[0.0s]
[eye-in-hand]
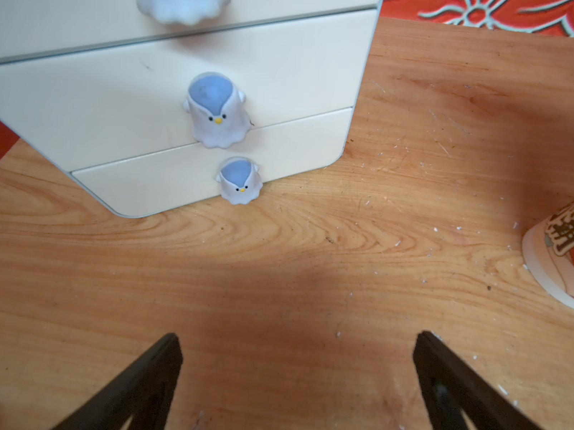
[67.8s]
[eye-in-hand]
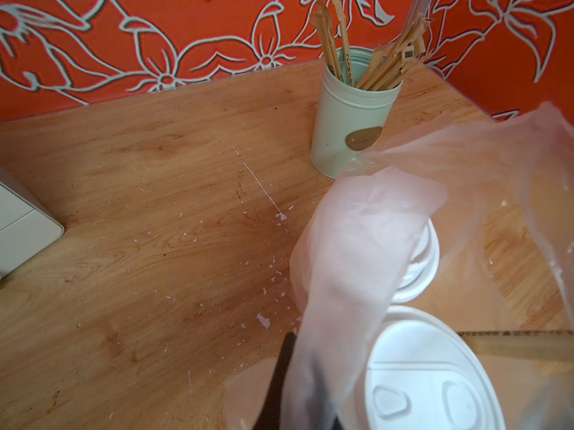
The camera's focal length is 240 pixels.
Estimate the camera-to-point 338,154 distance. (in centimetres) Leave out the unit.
36.9
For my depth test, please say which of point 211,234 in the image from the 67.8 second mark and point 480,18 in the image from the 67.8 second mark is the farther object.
point 480,18 in the image from the 67.8 second mark
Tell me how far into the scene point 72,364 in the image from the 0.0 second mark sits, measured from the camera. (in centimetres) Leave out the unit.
14.5
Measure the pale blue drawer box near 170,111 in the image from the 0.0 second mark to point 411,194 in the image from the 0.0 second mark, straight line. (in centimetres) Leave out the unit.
17.8
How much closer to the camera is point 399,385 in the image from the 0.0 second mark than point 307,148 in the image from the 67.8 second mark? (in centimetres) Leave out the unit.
31.1
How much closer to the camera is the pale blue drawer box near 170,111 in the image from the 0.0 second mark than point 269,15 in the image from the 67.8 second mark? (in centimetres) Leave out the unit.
37.0
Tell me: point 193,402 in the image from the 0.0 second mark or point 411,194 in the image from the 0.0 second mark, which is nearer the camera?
point 193,402 in the image from the 0.0 second mark
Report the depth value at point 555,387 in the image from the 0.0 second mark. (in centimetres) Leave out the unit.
13.3
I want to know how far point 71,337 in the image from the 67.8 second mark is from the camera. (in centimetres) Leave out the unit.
28.1
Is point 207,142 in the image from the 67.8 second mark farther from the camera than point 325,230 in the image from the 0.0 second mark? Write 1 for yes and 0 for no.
1
